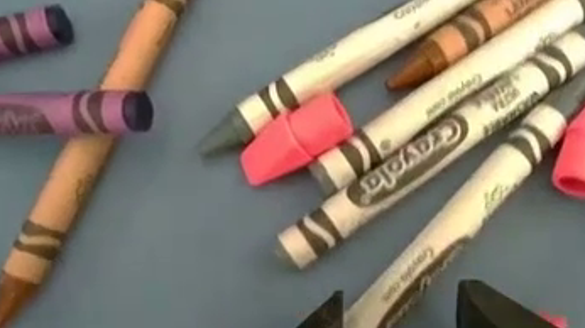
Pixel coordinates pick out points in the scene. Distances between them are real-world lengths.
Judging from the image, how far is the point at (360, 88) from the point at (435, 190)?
Approximately 2.8 centimeters.

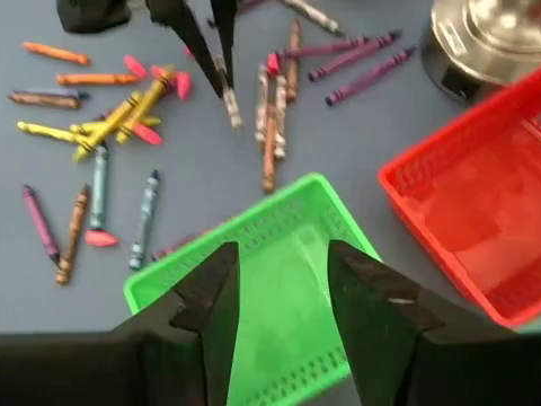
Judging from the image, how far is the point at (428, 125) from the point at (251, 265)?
Approximately 18.2 centimeters.

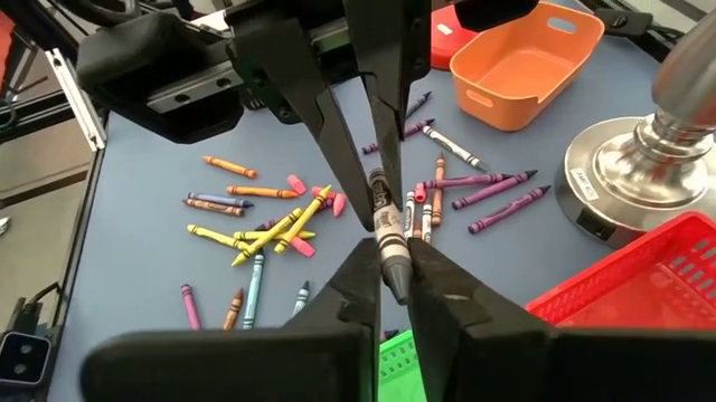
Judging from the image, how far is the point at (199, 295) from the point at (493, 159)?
Approximately 33.8 centimeters.

